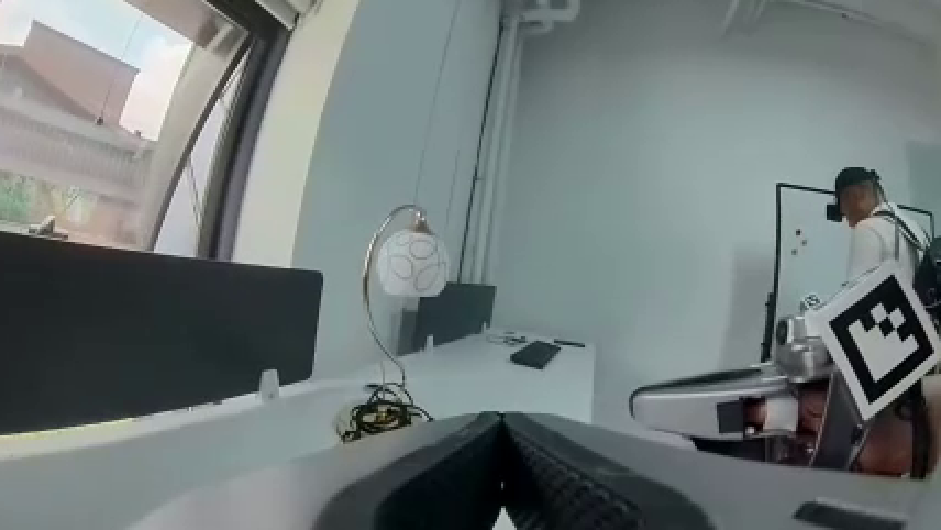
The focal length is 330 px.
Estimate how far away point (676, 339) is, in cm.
175.8
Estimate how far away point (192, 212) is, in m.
0.686
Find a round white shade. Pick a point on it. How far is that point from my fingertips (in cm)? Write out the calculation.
Where the fingertips would meet: pixel (520, 407), depth ~ 11.0 cm
Round white shade: pixel (412, 265), depth ~ 53.4 cm
Forward = object depth - fingertip depth = 53.4 - 11.0 = 42.4 cm
Right of the fingertips ~ -14.7 cm
Down from the fingertips ~ -3.7 cm
Distance = sqrt(forward**2 + right**2 + down**2) = sqrt(42.4**2 + (-14.7)**2 + (-3.7)**2) = 45.0 cm
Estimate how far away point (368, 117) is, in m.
0.841
